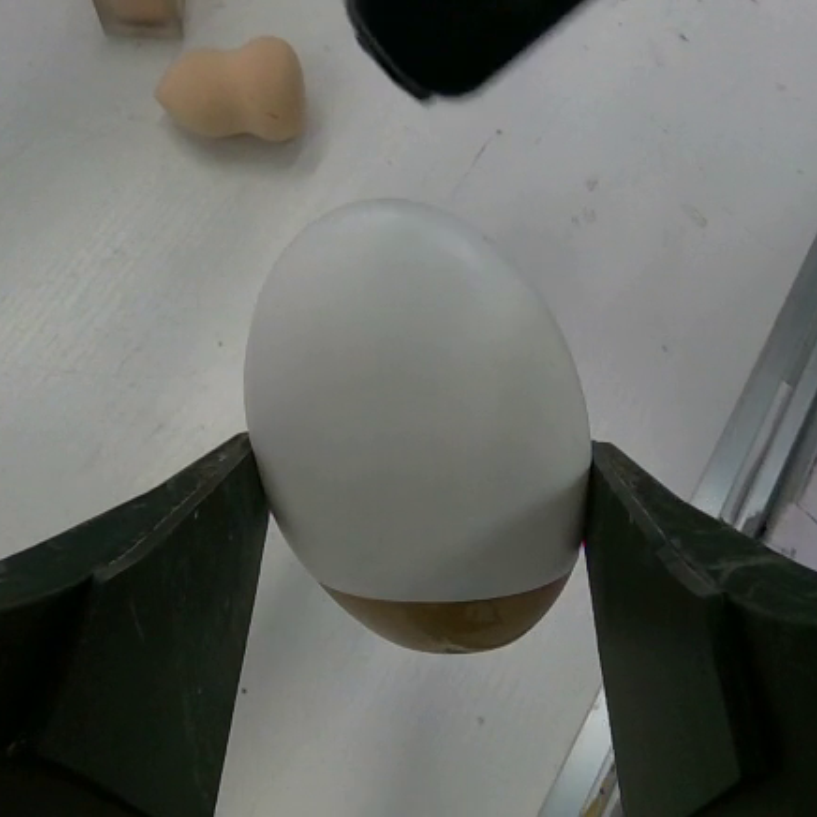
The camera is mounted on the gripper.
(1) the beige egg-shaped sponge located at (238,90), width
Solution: roughly 3.0cm
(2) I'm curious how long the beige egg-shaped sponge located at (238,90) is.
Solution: roughly 5.7cm
